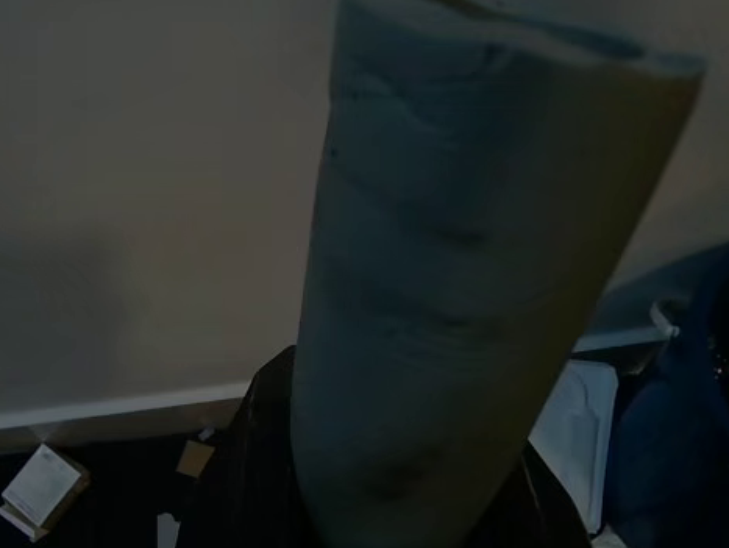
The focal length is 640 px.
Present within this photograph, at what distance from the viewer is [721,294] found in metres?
0.503

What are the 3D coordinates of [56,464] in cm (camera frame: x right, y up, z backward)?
(-32.0, -19.9, -63.8)

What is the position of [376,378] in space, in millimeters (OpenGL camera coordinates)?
(1, -9, -57)

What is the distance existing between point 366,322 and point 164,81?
27.7 centimetres

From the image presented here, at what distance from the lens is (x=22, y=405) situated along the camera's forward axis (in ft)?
2.008

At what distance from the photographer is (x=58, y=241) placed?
390 millimetres

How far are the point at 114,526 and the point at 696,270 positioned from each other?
60.5 centimetres

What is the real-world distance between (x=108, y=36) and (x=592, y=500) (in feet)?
1.921

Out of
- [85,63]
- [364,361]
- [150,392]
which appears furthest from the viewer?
[150,392]

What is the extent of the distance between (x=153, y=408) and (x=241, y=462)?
0.613 metres

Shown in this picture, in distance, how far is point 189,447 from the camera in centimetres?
66.7

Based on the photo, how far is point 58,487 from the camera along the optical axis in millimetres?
630

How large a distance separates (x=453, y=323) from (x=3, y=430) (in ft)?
2.308

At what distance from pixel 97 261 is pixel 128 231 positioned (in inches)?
1.68

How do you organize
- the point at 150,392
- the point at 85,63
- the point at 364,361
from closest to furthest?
1. the point at 364,361
2. the point at 85,63
3. the point at 150,392

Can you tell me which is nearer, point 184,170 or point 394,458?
point 394,458

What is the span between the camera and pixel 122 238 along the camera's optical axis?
1.302ft

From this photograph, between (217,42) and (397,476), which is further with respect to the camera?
(217,42)

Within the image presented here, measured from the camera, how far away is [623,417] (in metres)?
0.614

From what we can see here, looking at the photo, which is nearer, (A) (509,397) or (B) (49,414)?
(A) (509,397)

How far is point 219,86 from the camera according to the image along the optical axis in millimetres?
305

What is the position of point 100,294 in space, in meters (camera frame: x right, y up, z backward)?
(-0.191, -0.015, -0.450)

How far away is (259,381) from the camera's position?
0.080 meters
